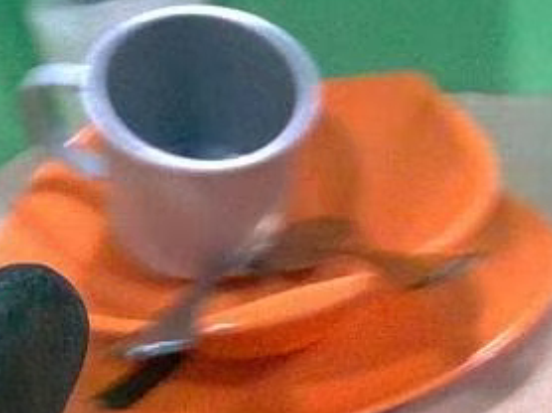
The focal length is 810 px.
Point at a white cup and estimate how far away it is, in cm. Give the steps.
Pixel: (199, 94)
Edges: (133, 19), (261, 227)
Size in the image = √((261 - 133)² + (227 - 19)²) = 244 px
True size ≈ 8.9 cm
Distance from the camera = focal length · true size / size in the image = 810 · 8.9 / 244 = 29.5 cm
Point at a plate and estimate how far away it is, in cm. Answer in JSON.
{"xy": [410, 342], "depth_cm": 27.8}
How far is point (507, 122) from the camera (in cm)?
44.8
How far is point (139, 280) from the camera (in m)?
0.313
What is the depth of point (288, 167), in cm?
27.9
